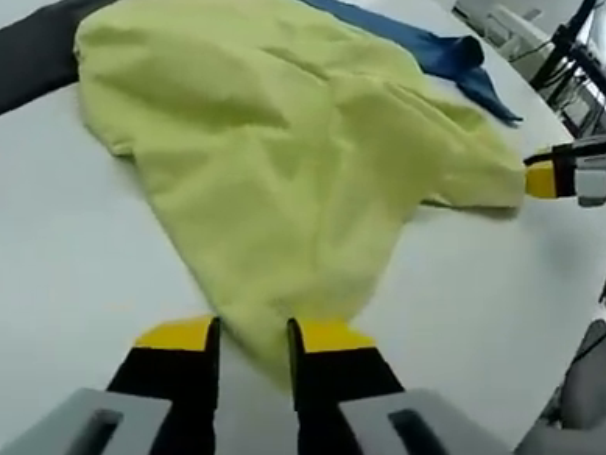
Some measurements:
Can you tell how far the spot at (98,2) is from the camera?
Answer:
Roughly 20.7 cm.
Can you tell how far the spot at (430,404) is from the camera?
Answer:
Roughly 6.7 cm.
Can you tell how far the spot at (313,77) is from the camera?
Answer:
Roughly 21.1 cm.
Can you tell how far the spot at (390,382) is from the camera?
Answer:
Roughly 8.1 cm.
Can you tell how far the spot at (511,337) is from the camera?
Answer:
Roughly 16.8 cm.
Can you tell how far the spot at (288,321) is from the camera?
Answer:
Roughly 12.0 cm.
